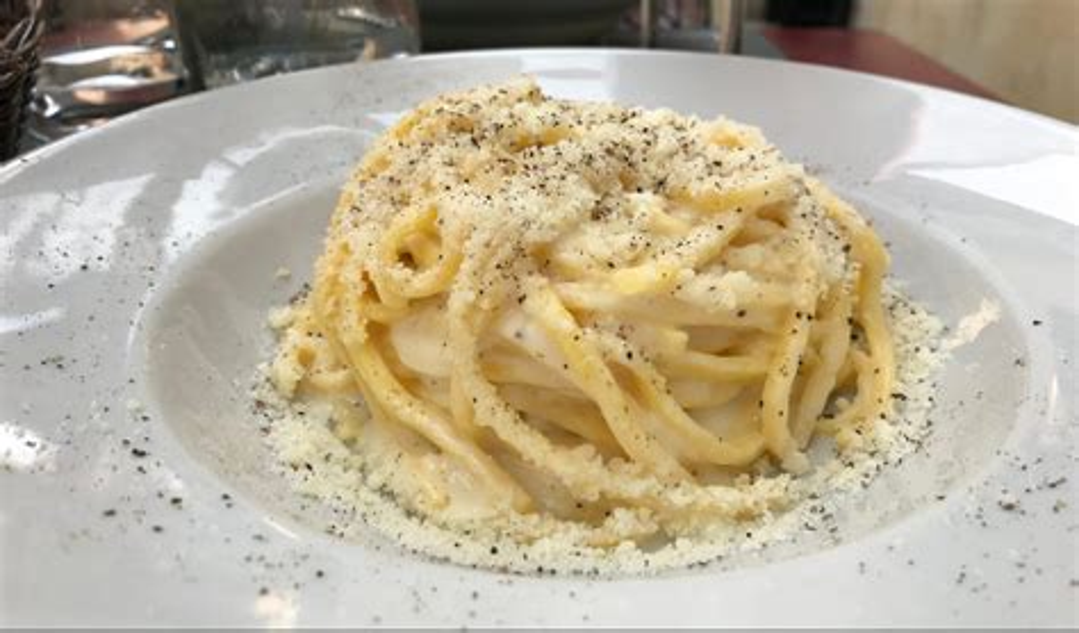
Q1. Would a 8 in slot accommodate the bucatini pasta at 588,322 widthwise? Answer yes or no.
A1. Yes

